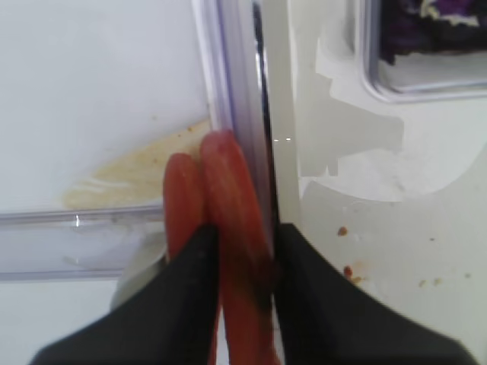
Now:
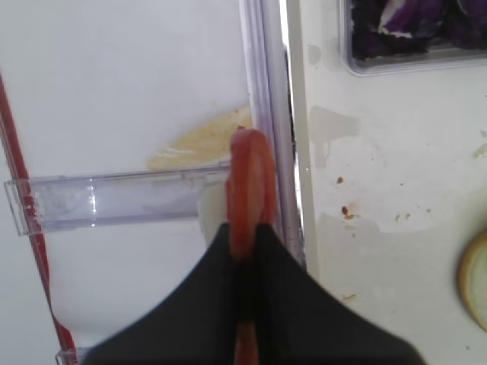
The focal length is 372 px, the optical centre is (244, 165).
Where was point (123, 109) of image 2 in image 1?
[20, 122]
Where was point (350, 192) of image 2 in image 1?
[356, 248]
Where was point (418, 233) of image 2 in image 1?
[450, 304]
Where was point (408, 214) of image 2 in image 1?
[437, 280]
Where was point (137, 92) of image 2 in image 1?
[37, 97]
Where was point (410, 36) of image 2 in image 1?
[476, 22]
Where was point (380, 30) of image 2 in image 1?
[423, 12]
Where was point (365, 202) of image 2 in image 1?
[377, 262]
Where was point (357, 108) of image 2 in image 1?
[372, 130]
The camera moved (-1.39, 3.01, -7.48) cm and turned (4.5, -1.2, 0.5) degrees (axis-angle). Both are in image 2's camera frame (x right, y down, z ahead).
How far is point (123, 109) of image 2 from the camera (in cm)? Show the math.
In image 1: (20, 122)
Lens distortion: small
Corrected for the turn = (20, 122) rotated by (-4.5, 1.2, -0.5) degrees = (31, 154)
Shift in x = 31 - 123 = -92 px
Pixels from centre = 31 - 244 = -213 px
Depth = (focal length * move right - pixels from centre * move ahead) / shift = (372 * (-1.39) - (-213) * (-7.48)) / (-92) = (-517.08 - 1593.24) / (-92) = -2110.32 / (-92) = 22.9 cm
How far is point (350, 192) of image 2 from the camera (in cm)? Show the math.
In image 1: (356, 248)
Lens distortion: small
Corrected for the turn = (356, 248) rotated by (-4.5, 1.2, -0.5) degrees = (368, 279)
Shift in y = 279 - 192 = 87 px
Pixels from centre = 279 - 165 = 114 px
Depth = (focal length * move down - pixels from centre * move ahead) / shift = (372 * 3.01 - 114 * (-7.48)) / 87 = (1119.72 - (-852.72)) / 87 = 1972.44 / 87 = 22.7 cm
